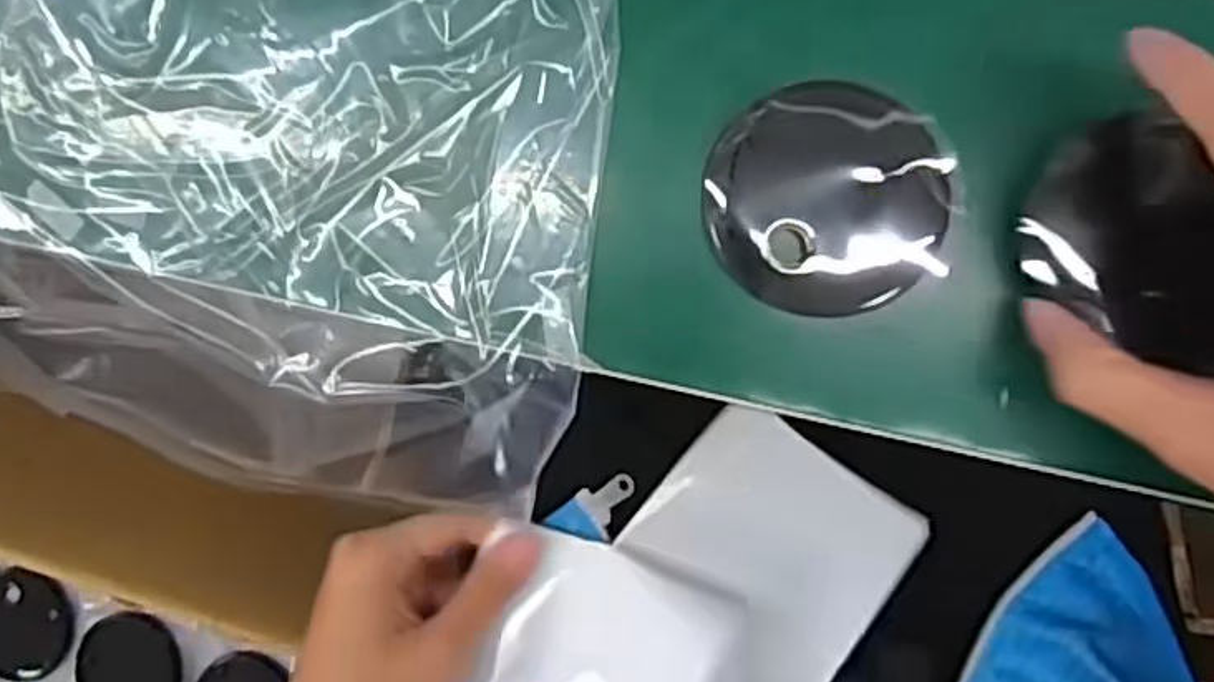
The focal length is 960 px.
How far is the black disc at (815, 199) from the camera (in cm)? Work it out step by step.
Opposite edges: (701, 199), (958, 199)
Physical size ≈ 8.6 cm
Size in pixels = 958 - 701 = 257 px
Depth = focal length * physical size / size in pixels = 960 * 8.6 / 257 = 32.1 cm
